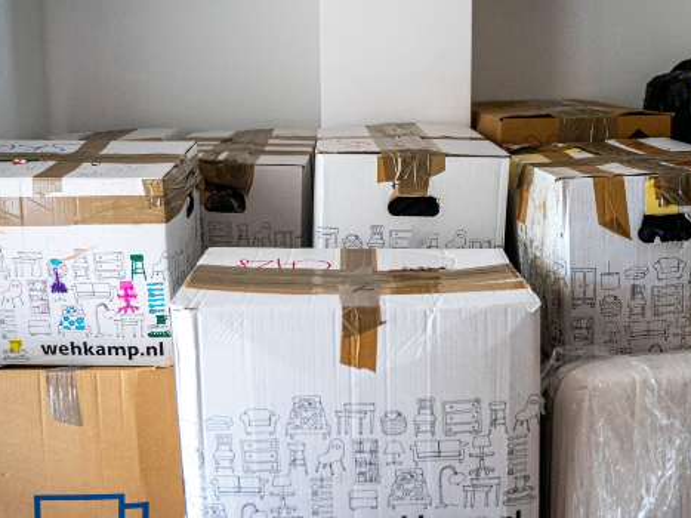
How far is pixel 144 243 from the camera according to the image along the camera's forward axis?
4.02ft

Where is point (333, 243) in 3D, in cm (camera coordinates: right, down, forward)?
(-2, -3, 139)

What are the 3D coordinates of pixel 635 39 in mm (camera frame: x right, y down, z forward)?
(930, -705, 2441)

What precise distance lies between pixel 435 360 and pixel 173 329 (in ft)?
1.08

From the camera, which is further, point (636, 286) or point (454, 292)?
point (636, 286)

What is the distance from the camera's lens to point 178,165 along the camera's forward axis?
132 cm

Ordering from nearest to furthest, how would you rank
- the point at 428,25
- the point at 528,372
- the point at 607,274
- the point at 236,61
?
the point at 528,372 < the point at 607,274 < the point at 428,25 < the point at 236,61

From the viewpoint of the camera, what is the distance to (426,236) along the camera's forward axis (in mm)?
1382

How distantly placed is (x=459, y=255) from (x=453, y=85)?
79 centimetres

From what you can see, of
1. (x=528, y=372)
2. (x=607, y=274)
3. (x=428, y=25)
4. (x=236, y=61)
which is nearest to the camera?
(x=528, y=372)

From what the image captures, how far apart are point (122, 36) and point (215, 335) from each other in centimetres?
164

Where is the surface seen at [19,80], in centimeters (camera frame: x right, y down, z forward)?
(-84, -46, 208)

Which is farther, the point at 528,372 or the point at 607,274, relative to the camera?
the point at 607,274

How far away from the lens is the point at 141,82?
2.37 metres

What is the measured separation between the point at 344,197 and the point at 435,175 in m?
0.17

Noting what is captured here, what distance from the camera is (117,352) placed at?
1.28 m

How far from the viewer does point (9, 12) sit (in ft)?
6.65

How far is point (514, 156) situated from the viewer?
1525 mm

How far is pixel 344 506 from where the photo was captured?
1.00 meters

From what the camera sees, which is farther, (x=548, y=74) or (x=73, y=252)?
(x=548, y=74)

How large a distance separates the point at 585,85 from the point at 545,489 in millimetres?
1651

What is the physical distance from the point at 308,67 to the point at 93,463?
1467 mm

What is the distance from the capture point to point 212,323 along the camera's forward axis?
3.19ft
